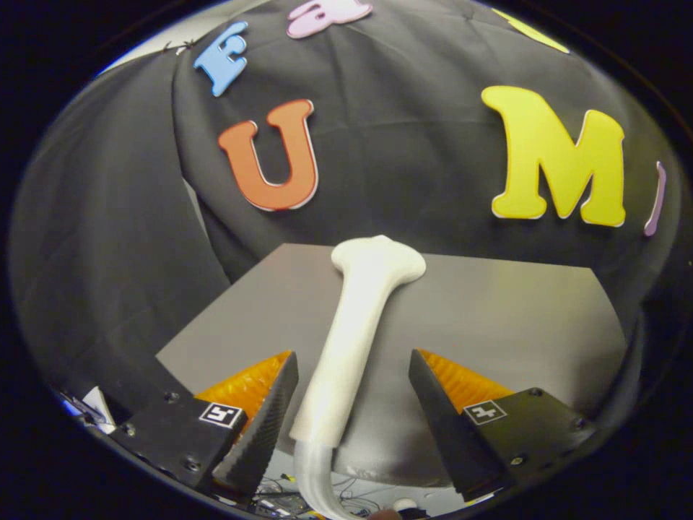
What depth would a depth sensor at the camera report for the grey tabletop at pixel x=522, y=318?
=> Roughly 0.15 m.
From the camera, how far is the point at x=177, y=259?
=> Roughly 0.53 m.
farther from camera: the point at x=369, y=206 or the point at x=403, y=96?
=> The point at x=369, y=206.
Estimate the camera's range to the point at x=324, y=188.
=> Roughly 0.46 m.
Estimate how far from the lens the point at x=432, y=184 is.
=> Roughly 0.39 m.
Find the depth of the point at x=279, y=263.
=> Roughly 0.31 m.
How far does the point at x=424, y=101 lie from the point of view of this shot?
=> Roughly 0.30 m.
